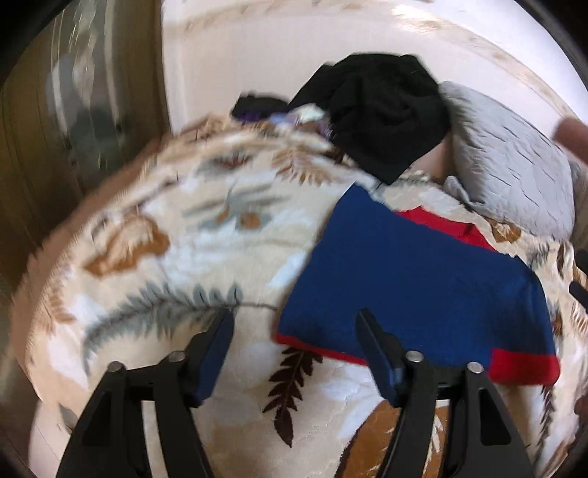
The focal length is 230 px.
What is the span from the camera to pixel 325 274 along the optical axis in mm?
207

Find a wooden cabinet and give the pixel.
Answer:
(74, 121)

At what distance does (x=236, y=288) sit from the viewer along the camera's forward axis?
0.22 metres

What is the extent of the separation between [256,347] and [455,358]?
18.6cm

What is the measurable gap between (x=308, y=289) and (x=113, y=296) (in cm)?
22.0

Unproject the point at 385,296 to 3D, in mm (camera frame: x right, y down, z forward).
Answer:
(87, 40, 197)

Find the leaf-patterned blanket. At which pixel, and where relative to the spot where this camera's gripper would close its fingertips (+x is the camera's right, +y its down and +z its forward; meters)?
[191, 257], offset (-0.121, -0.030, 0.120)

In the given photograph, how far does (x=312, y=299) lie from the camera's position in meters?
0.18

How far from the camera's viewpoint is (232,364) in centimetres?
16.6

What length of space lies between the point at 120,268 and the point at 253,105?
2.336 feet

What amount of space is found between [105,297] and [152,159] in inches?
14.30

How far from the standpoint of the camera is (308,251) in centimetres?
26.1

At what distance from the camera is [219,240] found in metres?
0.27

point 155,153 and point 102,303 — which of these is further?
point 155,153

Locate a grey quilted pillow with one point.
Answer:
[515, 162]

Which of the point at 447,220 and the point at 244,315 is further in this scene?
the point at 447,220

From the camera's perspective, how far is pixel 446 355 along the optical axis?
0.16m

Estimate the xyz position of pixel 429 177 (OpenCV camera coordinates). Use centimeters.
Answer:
(35.0, -19.7, 48.1)

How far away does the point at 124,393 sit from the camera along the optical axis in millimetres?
49
